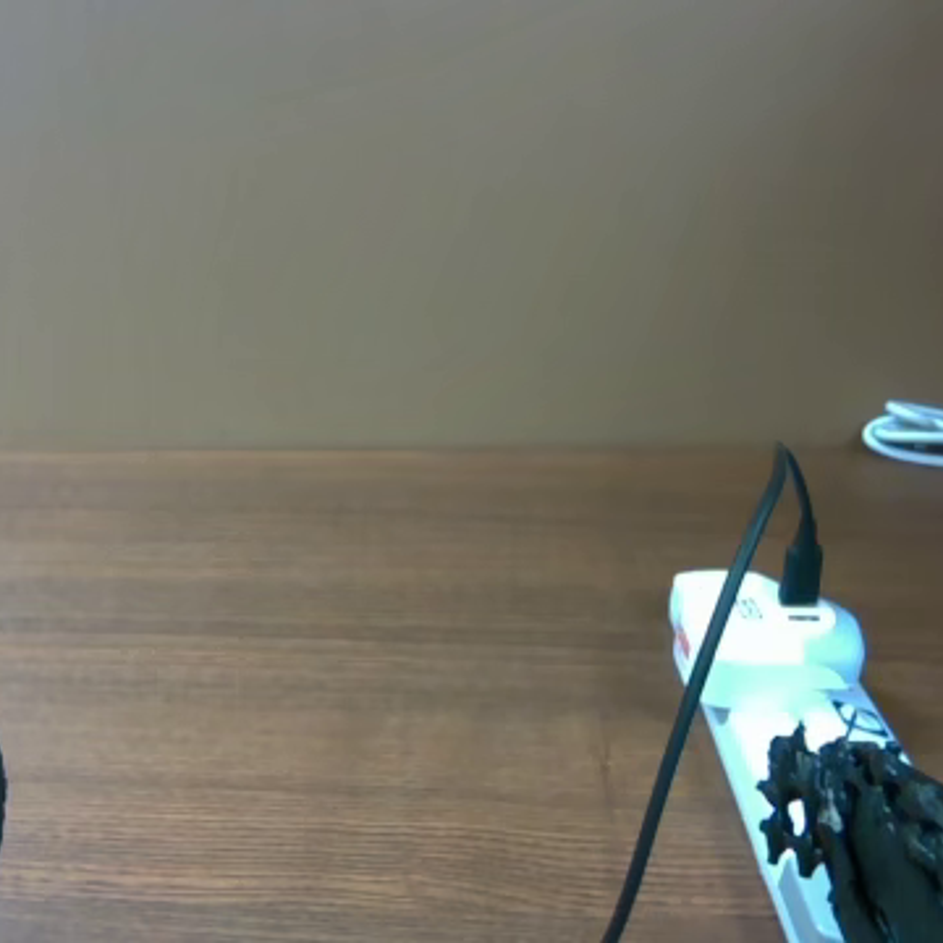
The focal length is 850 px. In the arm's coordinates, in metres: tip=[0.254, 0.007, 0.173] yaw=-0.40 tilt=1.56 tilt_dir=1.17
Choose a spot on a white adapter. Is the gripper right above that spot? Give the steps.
White adapter: at (784, 679)
Where the gripper would land: below the picture
Gap right in the picture: about 0.142 m
Gap up in the picture: about 0.195 m
Picture right, in the arm's axes = (cos(yaw), sin(yaw)) = (cos(-0.40), sin(-0.40)) = (0.921, -0.389)
Picture up, in the arm's axes = (-sin(yaw), cos(yaw)) = (0.389, 0.921)
Move = gap right * picture right + gap up * picture up = 0.142 * (0.921, -0.389) + 0.195 * (0.389, 0.921) = (0.207, 0.124) m
New position = tip + move = (0.254, 0.007) + (0.207, 0.124) = (0.461, 0.131) m
Distance to move = sqrt(0.207^2 + 0.124^2) = 0.241 m
Lined up (within 0.02 m)? 0.241 >= 0.02, so no
